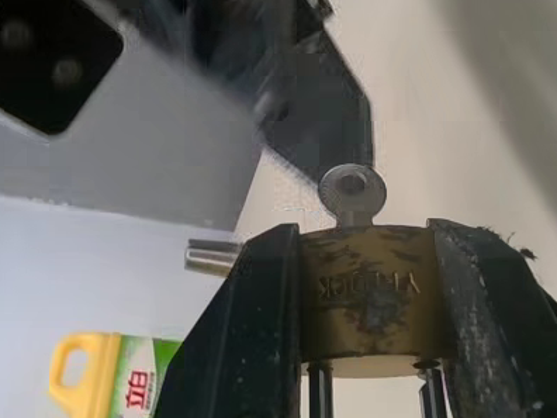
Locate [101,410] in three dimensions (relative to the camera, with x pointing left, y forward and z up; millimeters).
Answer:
(203, 661, -233)

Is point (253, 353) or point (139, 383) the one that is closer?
point (253, 353)

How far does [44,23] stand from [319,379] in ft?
0.41

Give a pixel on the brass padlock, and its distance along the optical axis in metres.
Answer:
(365, 308), 0.083 metres

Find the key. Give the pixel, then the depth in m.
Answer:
[350,194], 0.106 m

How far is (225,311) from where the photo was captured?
0.07 m

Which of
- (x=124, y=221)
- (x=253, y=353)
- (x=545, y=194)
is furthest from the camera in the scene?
(x=124, y=221)

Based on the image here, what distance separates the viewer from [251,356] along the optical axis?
64 millimetres

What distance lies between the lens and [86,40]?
6.54 inches

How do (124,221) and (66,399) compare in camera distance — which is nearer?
(66,399)

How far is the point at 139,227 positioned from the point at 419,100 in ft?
2.43

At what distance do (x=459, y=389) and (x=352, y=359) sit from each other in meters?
0.02

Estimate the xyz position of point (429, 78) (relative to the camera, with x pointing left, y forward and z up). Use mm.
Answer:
(-83, 296, 72)

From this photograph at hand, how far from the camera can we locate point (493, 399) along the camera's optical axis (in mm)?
65

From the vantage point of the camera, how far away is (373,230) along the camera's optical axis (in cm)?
8.9

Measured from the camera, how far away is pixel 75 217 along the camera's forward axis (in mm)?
939

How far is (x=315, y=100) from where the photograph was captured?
11.9 centimetres

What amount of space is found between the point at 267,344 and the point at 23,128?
132 millimetres

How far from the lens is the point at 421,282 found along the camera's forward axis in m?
0.09
